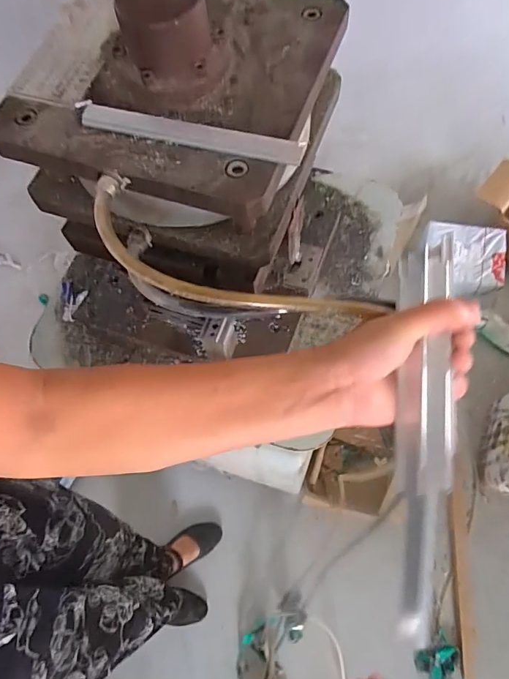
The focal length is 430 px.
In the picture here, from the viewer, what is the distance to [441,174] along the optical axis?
175.2 centimetres

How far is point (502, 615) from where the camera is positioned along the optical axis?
1.095 m

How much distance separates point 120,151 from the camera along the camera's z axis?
1.104 feet

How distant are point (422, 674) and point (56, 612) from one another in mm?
1049

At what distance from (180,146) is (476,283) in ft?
4.259

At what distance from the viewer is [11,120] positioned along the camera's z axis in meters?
0.357

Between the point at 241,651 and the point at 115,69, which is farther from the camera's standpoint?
the point at 241,651

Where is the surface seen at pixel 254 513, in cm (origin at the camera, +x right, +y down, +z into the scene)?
(0.3, 54.6, 128.6)

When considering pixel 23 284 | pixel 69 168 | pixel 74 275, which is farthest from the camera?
pixel 23 284

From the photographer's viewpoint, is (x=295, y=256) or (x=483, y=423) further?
(x=483, y=423)

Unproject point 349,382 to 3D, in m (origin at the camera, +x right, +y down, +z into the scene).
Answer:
(0.064, 0.031, 0.288)

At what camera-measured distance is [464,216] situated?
156.3 cm

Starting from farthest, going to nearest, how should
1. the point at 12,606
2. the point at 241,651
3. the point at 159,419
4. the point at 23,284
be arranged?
the point at 23,284
the point at 241,651
the point at 12,606
the point at 159,419

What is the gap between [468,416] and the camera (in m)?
1.384

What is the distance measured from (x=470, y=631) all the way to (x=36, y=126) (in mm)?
1411

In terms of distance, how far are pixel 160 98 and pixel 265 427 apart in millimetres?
258

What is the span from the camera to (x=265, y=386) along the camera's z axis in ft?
0.978

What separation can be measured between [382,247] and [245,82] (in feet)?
1.030

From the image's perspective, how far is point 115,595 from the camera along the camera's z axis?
2.215 feet

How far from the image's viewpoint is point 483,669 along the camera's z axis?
104.6 cm

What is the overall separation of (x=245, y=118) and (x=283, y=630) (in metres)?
1.106

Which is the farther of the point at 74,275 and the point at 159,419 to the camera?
the point at 74,275

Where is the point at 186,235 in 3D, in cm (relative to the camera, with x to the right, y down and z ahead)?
(-5.5, -8.1, 37.0)
